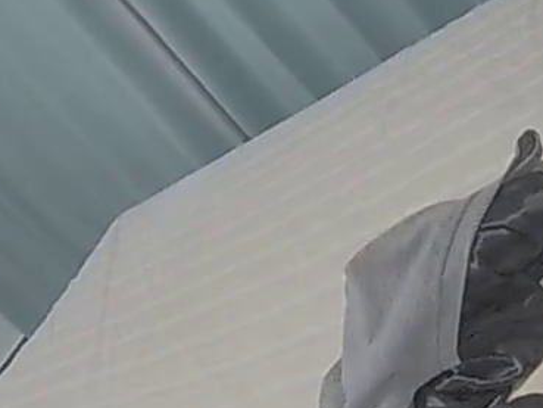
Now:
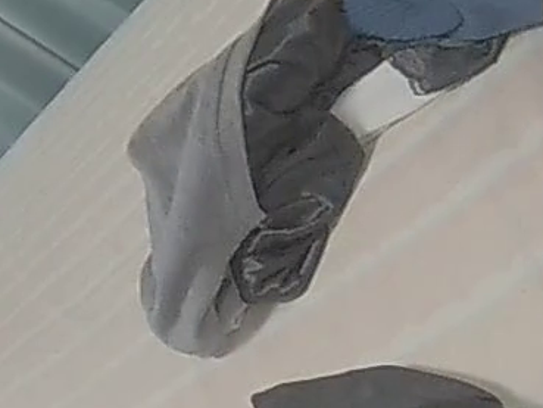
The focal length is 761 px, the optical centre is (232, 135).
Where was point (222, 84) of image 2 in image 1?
[455, 234]
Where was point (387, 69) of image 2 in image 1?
out of view
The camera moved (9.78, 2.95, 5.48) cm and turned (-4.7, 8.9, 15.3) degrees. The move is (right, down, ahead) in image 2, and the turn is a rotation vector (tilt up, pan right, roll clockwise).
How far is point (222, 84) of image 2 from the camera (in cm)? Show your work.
In image 1: (455, 234)
Lens distortion: too large to triangulate
Depth ≈ 54.9 cm
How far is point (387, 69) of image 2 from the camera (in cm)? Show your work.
In image 1: out of view, so can't triangulate
Depth ≈ 55.2 cm
